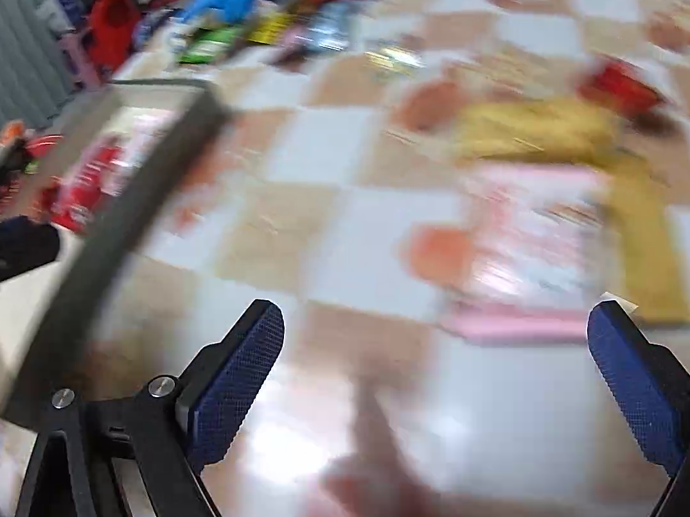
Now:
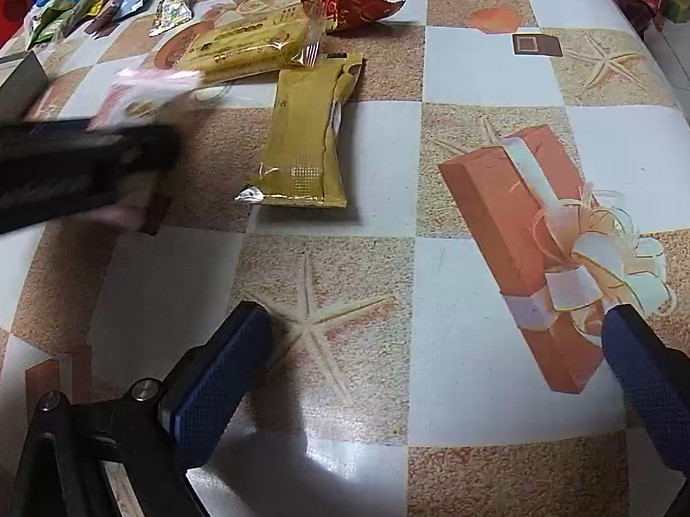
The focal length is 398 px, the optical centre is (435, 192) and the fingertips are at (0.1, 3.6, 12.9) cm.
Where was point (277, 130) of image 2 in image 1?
[633, 245]
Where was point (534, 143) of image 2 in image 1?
out of view
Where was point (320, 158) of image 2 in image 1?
[673, 275]
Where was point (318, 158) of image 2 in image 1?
[673, 276]
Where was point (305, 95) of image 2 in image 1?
[640, 206]
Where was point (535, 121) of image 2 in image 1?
out of view
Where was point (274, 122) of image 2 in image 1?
[614, 231]
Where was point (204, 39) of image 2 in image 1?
[474, 110]
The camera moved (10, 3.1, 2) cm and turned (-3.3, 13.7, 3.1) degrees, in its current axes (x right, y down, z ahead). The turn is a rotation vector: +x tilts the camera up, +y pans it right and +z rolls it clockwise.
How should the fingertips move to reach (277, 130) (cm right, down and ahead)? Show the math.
Same point in image 1: (633, 245)
Lens distortion: too large to triangulate
Depth ≈ 13.6 cm
Right of the camera ≈ -5.8 cm
Down from the camera ≈ -2.3 cm
From the fingertips = (right, down, depth) - fingertips = (-5.8, -2.3, 13.6) - (0.1, 3.6, 12.9) = (-5.9, -5.9, 0.7) cm
If I closed now, would that point be between the fingertips? no
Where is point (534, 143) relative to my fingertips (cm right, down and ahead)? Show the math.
Same point in image 1: out of view, so can't triangulate
Depth ≈ 15.2 cm
Right of the camera ≈ 3.9 cm
Down from the camera ≈ -2.0 cm
From the fingertips = (right, down, depth) - fingertips = (3.9, -2.0, 15.2) - (0.1, 3.6, 12.9) = (3.8, -5.6, 2.3) cm
If I closed now, would that point be between the fingertips? no
